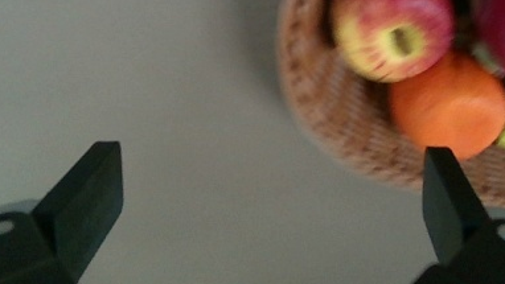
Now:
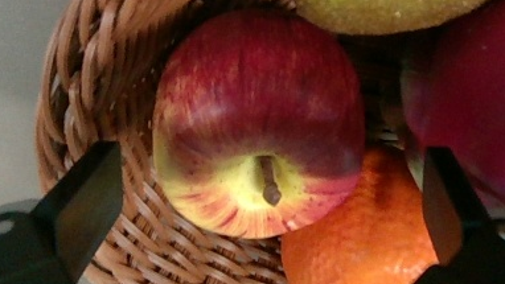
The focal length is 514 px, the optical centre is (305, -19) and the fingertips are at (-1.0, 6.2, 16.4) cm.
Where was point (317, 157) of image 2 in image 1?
[430, 29]
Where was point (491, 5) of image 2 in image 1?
out of view
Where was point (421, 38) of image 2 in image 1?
out of view
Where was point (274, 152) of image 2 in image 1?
[408, 26]
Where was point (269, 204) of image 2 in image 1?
[402, 57]
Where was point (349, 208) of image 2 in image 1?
[439, 69]
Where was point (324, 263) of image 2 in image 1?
[426, 97]
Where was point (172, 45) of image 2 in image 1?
out of view
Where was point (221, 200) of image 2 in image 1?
[379, 53]
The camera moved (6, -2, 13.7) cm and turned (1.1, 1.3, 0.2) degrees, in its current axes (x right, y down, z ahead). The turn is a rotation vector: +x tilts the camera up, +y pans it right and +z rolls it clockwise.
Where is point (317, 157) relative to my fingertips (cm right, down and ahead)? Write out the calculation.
Same point in image 1: (430, 29)
Lens distortion: small
With the camera's turn undone = (430, 29) rotated by (-1.1, -1.3, -0.2) degrees = (418, 38)
Shift in y = 38 − 157 = -119 px
Pixels from centre = 38 − (-19) = 57 px
Depth = (focal length × move down − pixels from centre × move ahead) / shift = (514 × (-2) − 57 × 13.7) / (-119) = (-1028 − 780.9) / (-119) = -1808.9 / (-119) = 15.2 cm
Right of the camera = (x − centre x) × depth / focal length = (317 − 305) × 15.2 / 514 = 0.4 cm
Down from the camera = (y − centre y) × depth / focal length = (157 − (-19)) × 15.2 / 514 = 5.2 cm
From the fingertips = (right, down, depth) − fingertips = (0.4, 5.2, 15.2) − (-1.0, 6.2, 16.4) = (1.4, -1.0, -1.2) cm
Between the fingers? maybe
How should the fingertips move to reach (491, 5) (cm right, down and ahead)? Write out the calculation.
Same point in image 1: out of view, so can't triangulate
Depth ≈ 15.0 cm
Right of the camera = (x − centre x) × depth / focal length = (491 − 305) × 15.0 / 514 = 5.4 cm
Down from the camera = (y − centre y) × depth / focal length = (5 − (-19)) × 15.0 / 514 = 0.7 cm
From the fingertips = (right, down, depth) − fingertips = (5.4, 0.7, 15.0) − (-1.0, 6.2, 16.4) = (6.4, -5.5, -1.4) cm
Between the fingers? no
